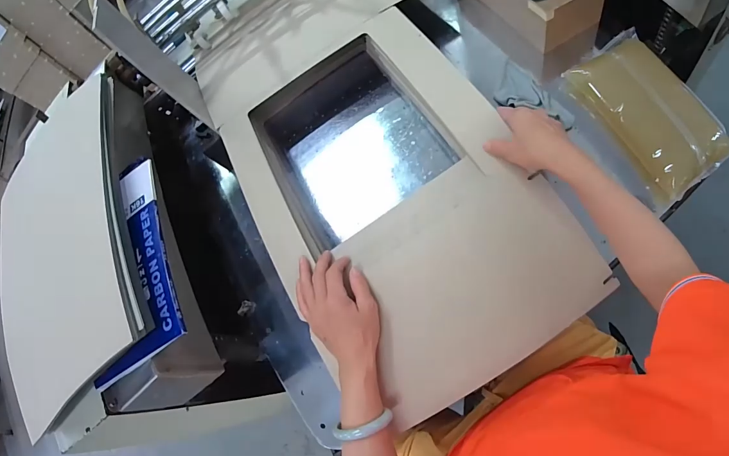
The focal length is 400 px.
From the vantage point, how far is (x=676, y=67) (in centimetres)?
51.4

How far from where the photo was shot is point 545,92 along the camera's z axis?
21.27 inches

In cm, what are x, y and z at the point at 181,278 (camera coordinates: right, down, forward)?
(-26.5, 7.3, 52.3)

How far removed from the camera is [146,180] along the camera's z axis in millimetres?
468

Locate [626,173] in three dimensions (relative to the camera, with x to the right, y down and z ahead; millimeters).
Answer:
(384, -80, 488)

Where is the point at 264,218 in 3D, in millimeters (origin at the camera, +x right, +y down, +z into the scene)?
(-143, -13, 556)

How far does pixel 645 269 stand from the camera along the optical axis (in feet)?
1.075

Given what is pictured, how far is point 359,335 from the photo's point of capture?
17.20 inches

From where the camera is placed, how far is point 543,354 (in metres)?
0.490

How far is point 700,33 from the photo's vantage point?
436 millimetres

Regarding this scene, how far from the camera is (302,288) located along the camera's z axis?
494 millimetres

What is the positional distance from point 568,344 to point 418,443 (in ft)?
0.866

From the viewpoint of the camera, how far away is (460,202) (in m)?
0.480

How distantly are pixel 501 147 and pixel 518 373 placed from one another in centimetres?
31.3
